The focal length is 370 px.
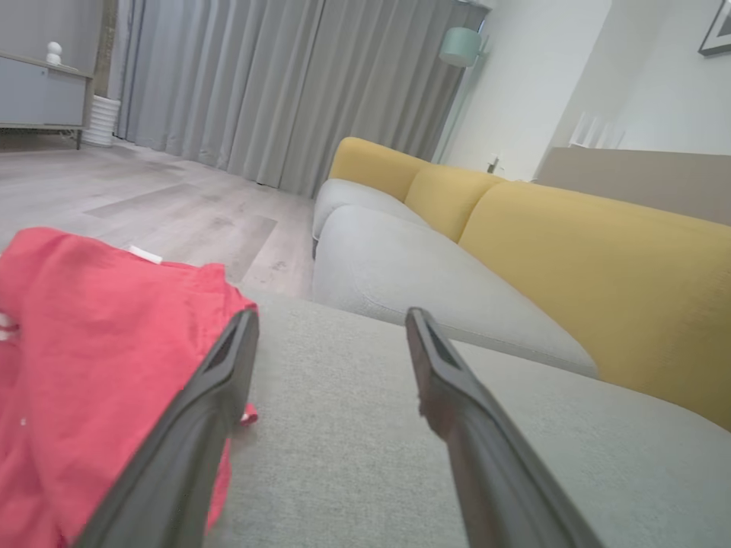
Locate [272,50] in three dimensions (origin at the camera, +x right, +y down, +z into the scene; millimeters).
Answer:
(-800, -1935, 3212)

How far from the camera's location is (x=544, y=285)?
1.109m

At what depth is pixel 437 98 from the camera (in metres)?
3.504

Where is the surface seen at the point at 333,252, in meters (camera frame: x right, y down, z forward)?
(-0.088, -0.059, 1.030)

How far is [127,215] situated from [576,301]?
170.8cm

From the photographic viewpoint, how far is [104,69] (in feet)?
8.303

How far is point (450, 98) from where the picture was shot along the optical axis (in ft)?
11.553

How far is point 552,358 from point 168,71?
3732 mm

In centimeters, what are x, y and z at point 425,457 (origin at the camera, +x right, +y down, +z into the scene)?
(4.3, 13.2, 26.5)

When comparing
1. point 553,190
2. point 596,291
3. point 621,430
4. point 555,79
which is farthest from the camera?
point 555,79

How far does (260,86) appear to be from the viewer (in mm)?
3290

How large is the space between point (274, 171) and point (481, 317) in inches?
123.57

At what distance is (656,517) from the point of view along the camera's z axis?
295 millimetres

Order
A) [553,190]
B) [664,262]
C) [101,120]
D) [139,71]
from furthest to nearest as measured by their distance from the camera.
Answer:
1. [139,71]
2. [101,120]
3. [553,190]
4. [664,262]

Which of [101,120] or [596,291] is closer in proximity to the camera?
[596,291]

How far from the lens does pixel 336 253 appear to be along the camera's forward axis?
0.999 m

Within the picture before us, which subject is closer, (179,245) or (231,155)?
(179,245)

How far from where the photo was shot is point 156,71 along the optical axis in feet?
10.282

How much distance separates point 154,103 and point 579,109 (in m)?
3.282

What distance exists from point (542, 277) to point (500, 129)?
1.618 m

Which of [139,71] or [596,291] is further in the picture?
[139,71]

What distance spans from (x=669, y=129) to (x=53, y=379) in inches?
81.53

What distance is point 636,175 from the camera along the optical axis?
52.42 inches
